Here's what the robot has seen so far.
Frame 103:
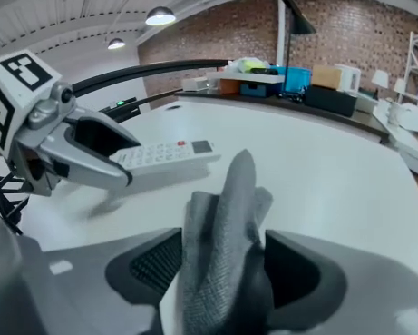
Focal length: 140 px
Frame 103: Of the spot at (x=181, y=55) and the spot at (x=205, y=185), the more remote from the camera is the spot at (x=181, y=55).
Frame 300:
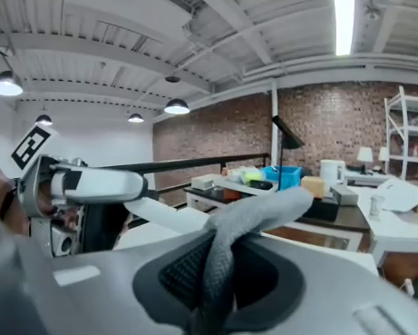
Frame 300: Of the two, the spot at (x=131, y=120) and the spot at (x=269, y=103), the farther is the spot at (x=131, y=120).
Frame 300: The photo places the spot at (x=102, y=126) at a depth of 441.0cm.
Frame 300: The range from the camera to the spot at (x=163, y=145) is 569.5cm.
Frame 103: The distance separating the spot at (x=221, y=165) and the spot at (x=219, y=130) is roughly 11.7cm.
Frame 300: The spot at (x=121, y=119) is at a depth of 492.7cm.
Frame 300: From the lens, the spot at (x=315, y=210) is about 50.3cm away.
